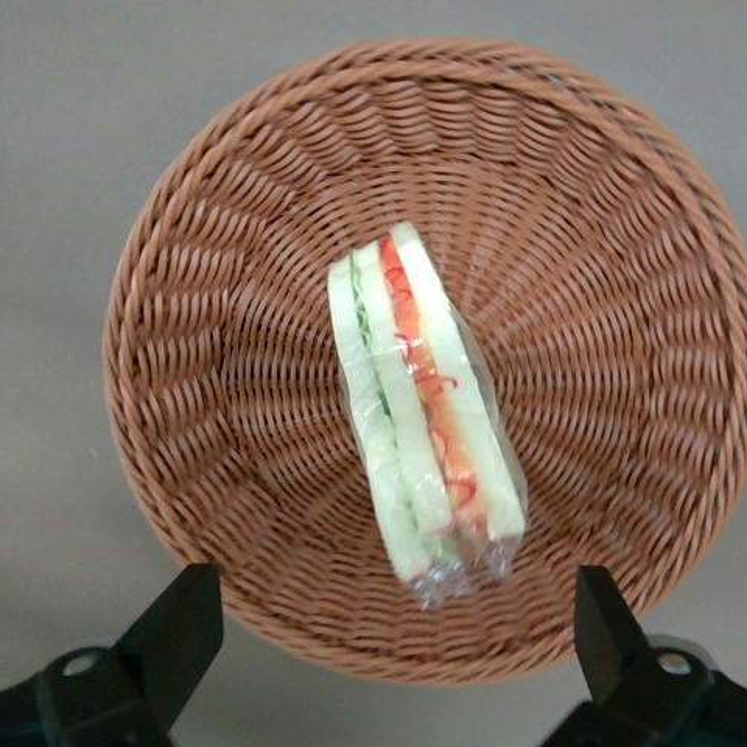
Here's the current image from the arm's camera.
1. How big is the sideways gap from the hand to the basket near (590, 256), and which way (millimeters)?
It comes to 83 mm right.
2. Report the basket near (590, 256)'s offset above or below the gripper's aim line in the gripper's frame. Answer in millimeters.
The gripper should go 91 mm up.
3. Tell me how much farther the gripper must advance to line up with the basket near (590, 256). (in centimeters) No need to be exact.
Roughly 15 cm ahead of the tips.
